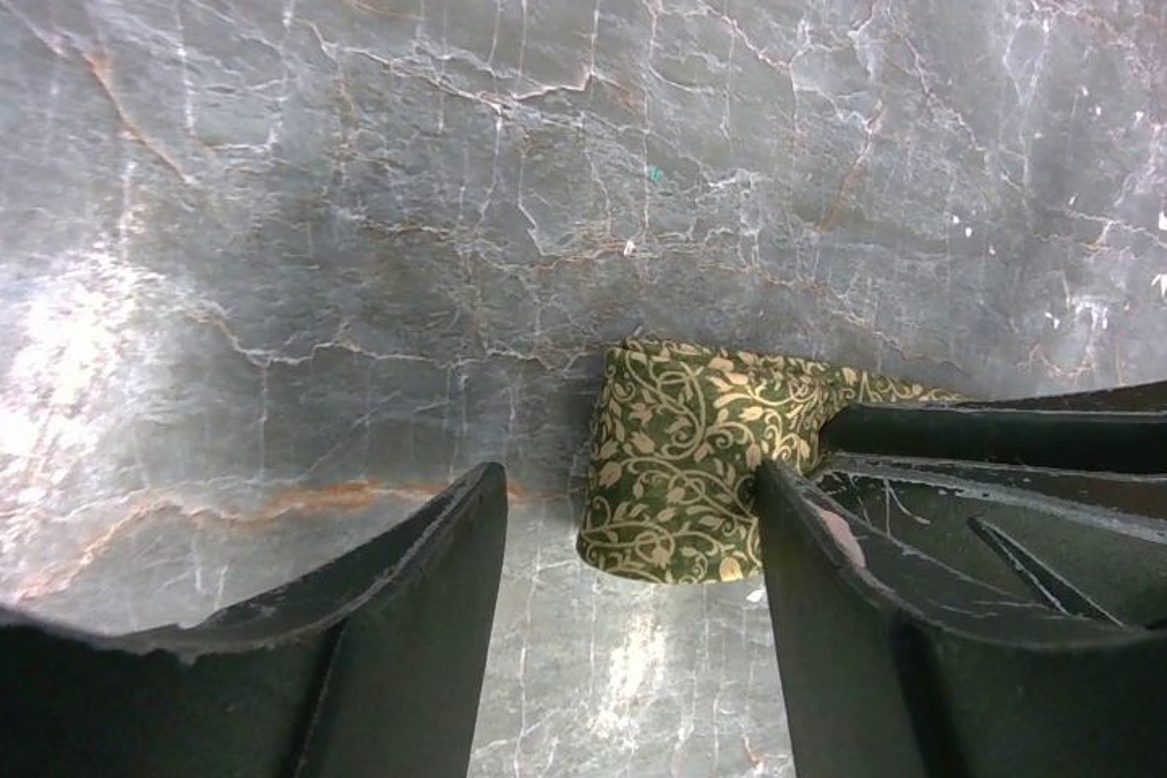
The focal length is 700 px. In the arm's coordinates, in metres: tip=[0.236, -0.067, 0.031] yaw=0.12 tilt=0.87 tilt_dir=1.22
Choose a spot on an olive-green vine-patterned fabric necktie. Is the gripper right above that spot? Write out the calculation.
Olive-green vine-patterned fabric necktie: at (705, 409)
Going straight down, the gripper lands at: (629, 478)
Error right in the picture ≈ 0.015 m
Error up in the picture ≈ 0.014 m
Picture right, in the arm's axes = (cos(yaw), sin(yaw)) = (cos(0.12), sin(0.12)) = (0.993, 0.120)
Picture up, in the arm's axes = (-sin(yaw), cos(yaw)) = (-0.120, 0.993)
Move = error right × picture right + error up × picture up = 0.015 × (0.993, 0.120) + 0.014 × (-0.120, 0.993) = (0.013, 0.016) m
Goal = tip + move = (0.236, -0.067) + (0.013, 0.016) = (0.249, -0.051) m
Distance to move = √(0.013² + 0.016²) = 0.021 m
Lined up (within 0.02 m)? 0.021 ≥ 0.02, so no
